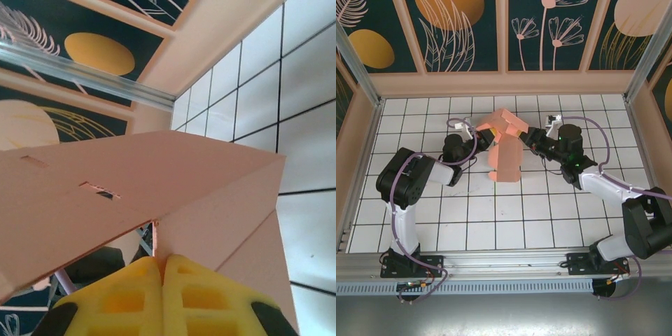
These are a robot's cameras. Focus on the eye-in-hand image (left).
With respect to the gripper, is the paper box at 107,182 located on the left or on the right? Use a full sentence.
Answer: From the hand's current position, the paper box at 107,182 is to the left.
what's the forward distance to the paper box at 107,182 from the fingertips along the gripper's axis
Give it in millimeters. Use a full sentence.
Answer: Along where the gripper points, the separation between its tips and the paper box at 107,182 is 27 millimeters.
